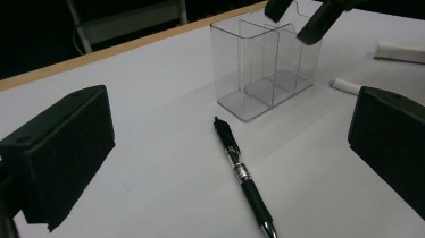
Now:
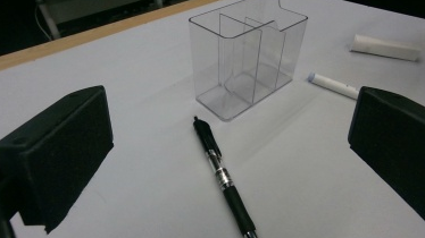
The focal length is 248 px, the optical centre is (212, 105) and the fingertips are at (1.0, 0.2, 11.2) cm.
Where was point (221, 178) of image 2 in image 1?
[239, 172]
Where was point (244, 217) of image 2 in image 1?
[261, 208]
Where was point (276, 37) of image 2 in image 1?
[294, 41]
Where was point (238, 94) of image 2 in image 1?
[257, 97]
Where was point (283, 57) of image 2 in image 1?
[301, 62]
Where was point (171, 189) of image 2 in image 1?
[190, 182]
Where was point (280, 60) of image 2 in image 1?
[298, 65]
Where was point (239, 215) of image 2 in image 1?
[257, 206]
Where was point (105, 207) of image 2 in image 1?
[128, 198]
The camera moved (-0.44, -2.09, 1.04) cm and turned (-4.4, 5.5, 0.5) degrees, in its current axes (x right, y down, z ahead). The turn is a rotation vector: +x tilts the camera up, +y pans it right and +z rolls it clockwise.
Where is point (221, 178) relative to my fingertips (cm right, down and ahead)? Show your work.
In image 1: (239, 172)
Lens distortion: small
Corrected for the turn = (239, 172) rotated by (4.4, -5.5, -0.5) degrees = (215, 151)
Shift in y = 151 - 178 = -27 px
Pixels from centre = 151 - 105 = 46 px
Depth = (focal length * move down - pixels from centre * move ahead) / shift = (248 * (-2.09) - 46 * 1.04) / (-27) = (-518.32 - 47.84) / (-27) = -566.16 / (-27) = 21.0 cm
Right of the camera = (x - centre x) * depth / focal length = (221 - 212) * 21.0 / 248 = 0.8 cm
Down from the camera = (y - centre y) * depth / focal length = (178 - 105) * 21.0 / 248 = 6.2 cm
Offset = (right, down, depth) - fingertips = (0.8, 6.2, 21.0) - (1.0, 0.2, 11.2) = (-0.2, 6.0, 9.8) cm
Would the fingertips close on that exact spot? no
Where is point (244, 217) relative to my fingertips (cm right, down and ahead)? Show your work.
In image 1: (261, 208)
Lens distortion: small
Corrected for the turn = (261, 208) rotated by (4.4, -5.5, -0.5) degrees = (236, 185)
Shift in y = 185 - 217 = -32 px
Pixels from centre = 185 - 105 = 80 px
Depth = (focal length * move down - pixels from centre * move ahead) / shift = (248 * (-2.09) - 80 * 1.04) / (-32) = (-518.32 - 83.2) / (-32) = -601.52 / (-32) = 18.8 cm
Right of the camera = (x - centre x) * depth / focal length = (244 - 212) * 18.8 / 248 = 2.4 cm
Down from the camera = (y - centre y) * depth / focal length = (217 - 105) * 18.8 / 248 = 8.5 cm
Offset = (right, down, depth) - fingertips = (2.4, 8.5, 18.8) - (1.0, 0.2, 11.2) = (1.4, 8.3, 7.6) cm
Would the fingertips close on that exact spot? no
